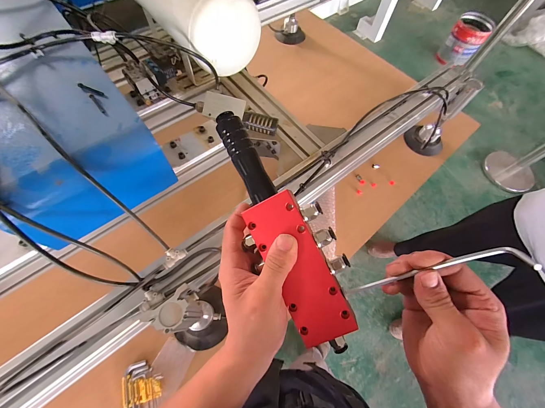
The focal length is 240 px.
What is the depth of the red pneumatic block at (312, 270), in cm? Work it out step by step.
Endpoints: (219, 115), (346, 349)
Actual size ≈ 24.9 cm
Size in the image = √((346 − 219)² + (349 − 115)²) = 266 px
Distance = focal length × actual size / size in the image = 240 × 24.9 / 266 = 22.5 cm
